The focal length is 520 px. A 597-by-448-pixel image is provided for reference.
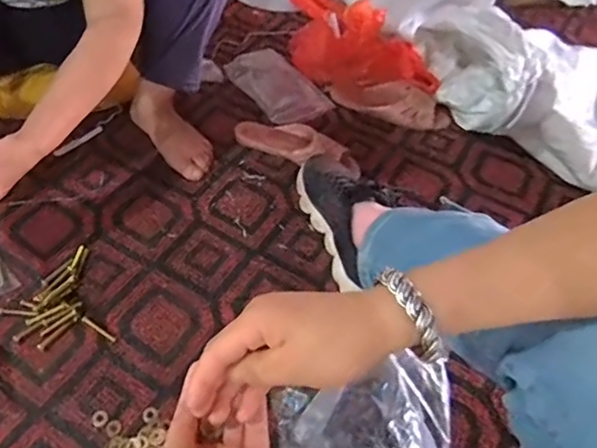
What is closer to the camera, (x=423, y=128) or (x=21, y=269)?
(x=21, y=269)

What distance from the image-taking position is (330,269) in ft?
2.485

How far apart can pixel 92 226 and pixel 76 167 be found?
0.142 metres

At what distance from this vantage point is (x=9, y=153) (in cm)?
56.5

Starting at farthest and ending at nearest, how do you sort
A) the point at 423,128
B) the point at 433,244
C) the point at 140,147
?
the point at 423,128 → the point at 140,147 → the point at 433,244

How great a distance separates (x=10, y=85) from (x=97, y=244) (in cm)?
32.1

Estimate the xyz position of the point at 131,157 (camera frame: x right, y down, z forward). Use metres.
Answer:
(-0.290, -0.116, 0.862)

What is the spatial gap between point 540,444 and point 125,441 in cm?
40.0

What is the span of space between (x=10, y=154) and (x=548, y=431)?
0.574 metres

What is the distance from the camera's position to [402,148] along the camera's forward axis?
943 mm

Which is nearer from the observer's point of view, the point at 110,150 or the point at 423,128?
the point at 110,150

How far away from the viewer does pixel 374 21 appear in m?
0.945

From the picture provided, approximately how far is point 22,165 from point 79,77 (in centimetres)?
13.6

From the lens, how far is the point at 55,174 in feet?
2.583

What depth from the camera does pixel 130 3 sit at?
0.609 metres

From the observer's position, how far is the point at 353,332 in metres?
0.325

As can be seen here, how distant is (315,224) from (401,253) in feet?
0.694

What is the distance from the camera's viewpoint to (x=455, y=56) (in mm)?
1026

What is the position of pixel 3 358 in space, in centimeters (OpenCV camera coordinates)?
(-35.7, 16.4, 58.5)

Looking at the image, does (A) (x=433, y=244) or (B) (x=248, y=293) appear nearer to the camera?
(A) (x=433, y=244)

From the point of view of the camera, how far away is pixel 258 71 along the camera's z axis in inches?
37.63

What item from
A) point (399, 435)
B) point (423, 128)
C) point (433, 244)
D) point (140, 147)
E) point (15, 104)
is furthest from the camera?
point (423, 128)

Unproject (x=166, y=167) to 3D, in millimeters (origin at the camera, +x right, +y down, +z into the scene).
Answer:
(-216, -93, 820)
